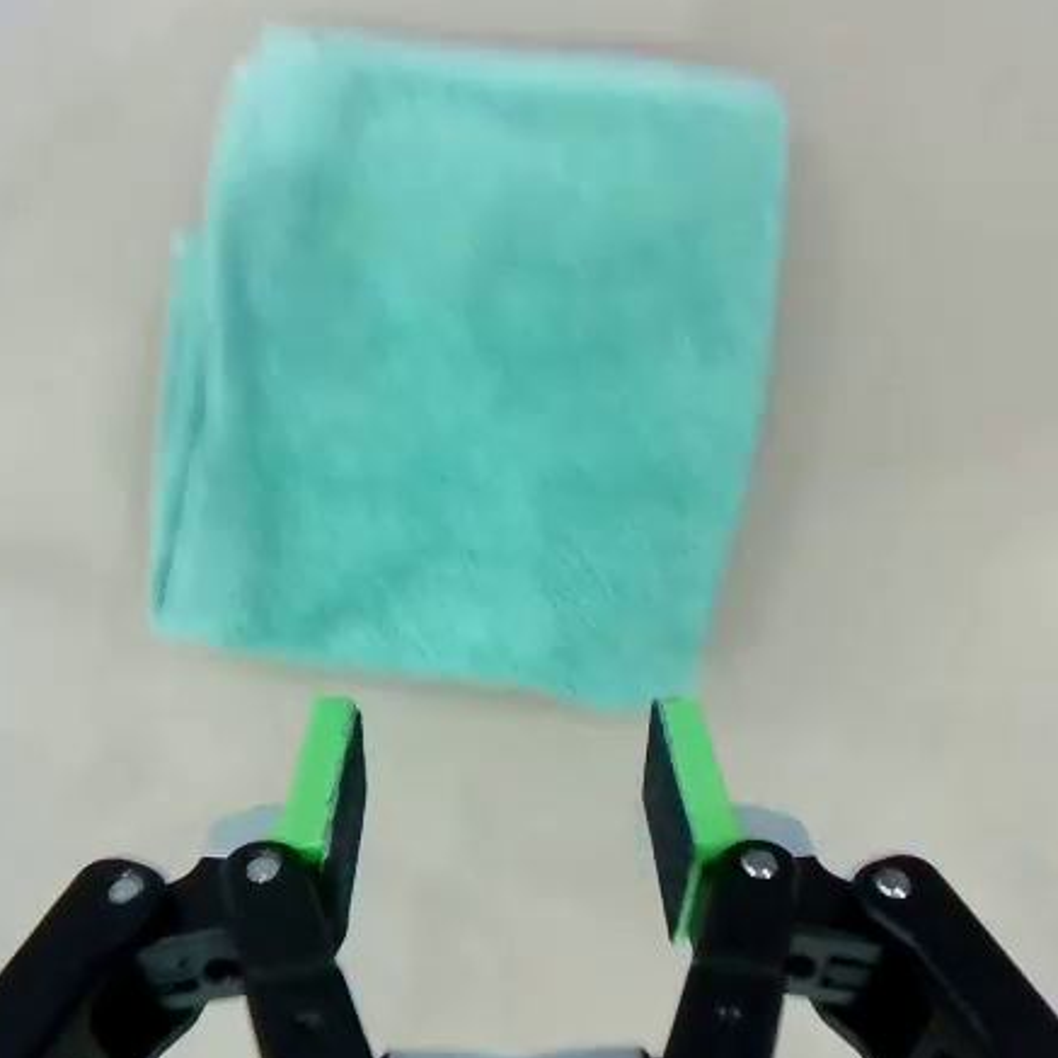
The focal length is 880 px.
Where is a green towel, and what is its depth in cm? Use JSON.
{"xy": [470, 315], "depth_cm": 25.0}
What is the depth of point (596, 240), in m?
0.243
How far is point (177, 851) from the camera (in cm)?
33.2
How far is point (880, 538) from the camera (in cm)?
27.0
